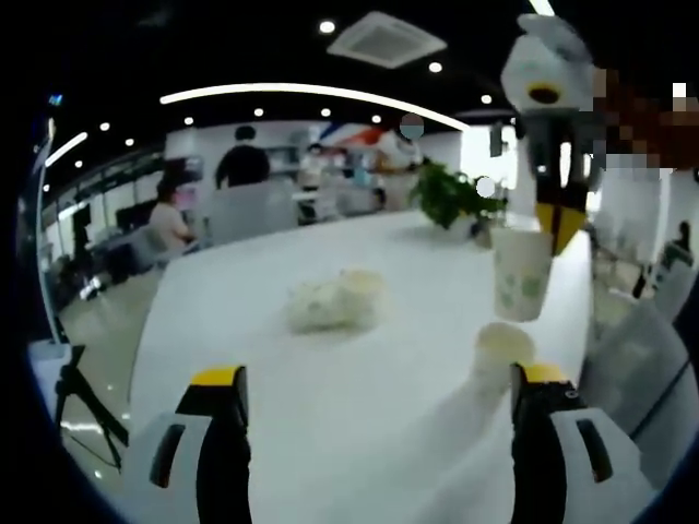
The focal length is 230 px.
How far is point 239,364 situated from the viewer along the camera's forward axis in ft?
0.978

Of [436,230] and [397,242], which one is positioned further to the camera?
[436,230]

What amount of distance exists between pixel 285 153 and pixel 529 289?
5434mm

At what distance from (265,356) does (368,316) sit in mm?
204

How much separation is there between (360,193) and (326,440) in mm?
3097

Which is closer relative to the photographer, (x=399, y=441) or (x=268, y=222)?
(x=399, y=441)

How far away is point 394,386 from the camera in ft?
0.910

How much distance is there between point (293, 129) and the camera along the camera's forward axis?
14.381 feet

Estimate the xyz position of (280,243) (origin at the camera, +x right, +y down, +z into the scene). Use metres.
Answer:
(-0.380, -0.100, 0.895)

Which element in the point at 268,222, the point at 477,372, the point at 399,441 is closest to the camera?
the point at 399,441

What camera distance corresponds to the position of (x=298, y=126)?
443.0 cm

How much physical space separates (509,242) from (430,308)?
0.296m

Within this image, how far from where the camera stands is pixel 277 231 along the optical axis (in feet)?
3.578

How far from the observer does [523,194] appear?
4367 millimetres

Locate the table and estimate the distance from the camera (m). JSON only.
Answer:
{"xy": [328, 382], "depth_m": 0.283}

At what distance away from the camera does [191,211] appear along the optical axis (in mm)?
2190

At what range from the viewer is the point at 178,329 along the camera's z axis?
0.352m

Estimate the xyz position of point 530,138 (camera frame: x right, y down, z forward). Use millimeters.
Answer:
(141, -117, 149)
